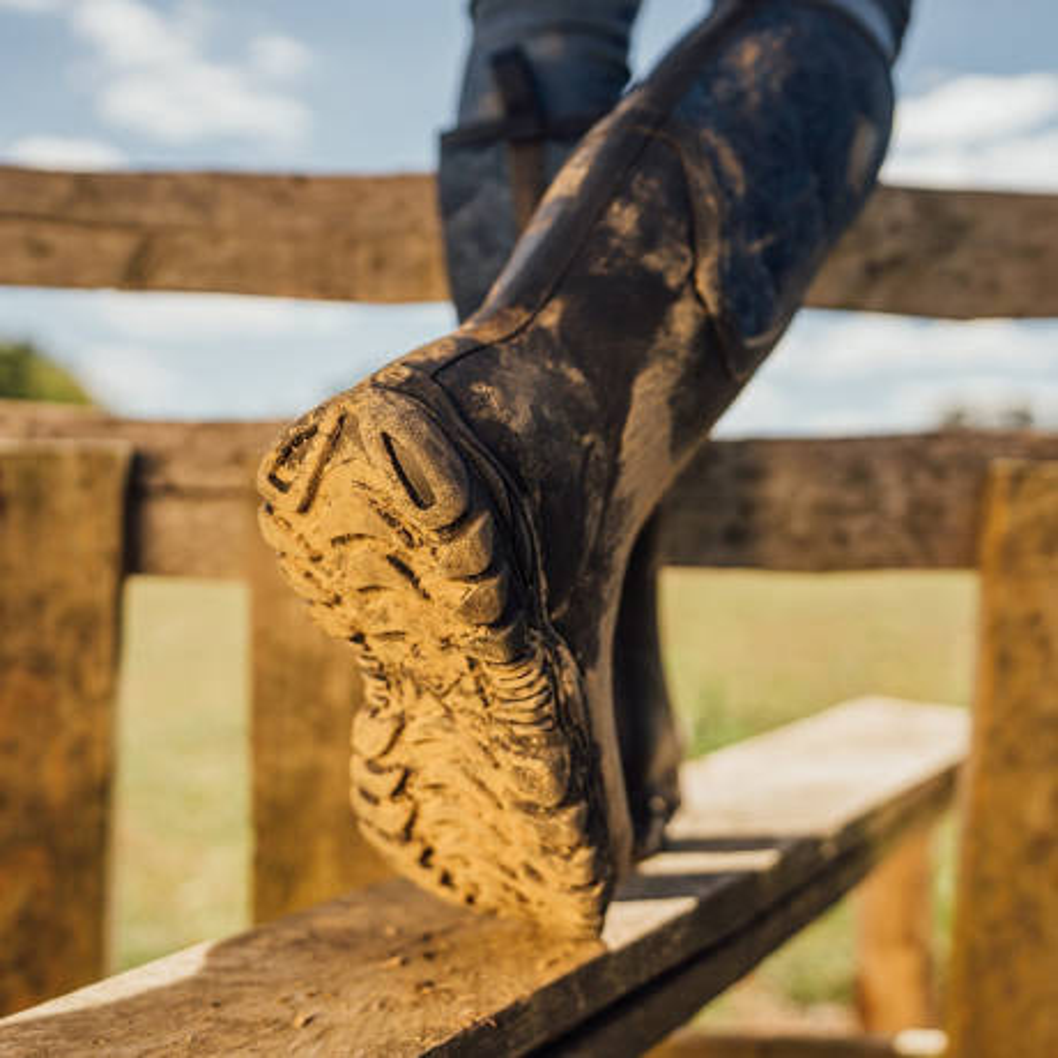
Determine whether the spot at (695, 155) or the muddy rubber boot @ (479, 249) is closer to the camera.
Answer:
spot at (695, 155)
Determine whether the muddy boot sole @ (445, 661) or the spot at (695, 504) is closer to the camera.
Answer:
muddy boot sole @ (445, 661)
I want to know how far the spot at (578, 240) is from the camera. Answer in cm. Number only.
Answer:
64.5
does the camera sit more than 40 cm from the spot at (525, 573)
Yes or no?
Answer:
Yes
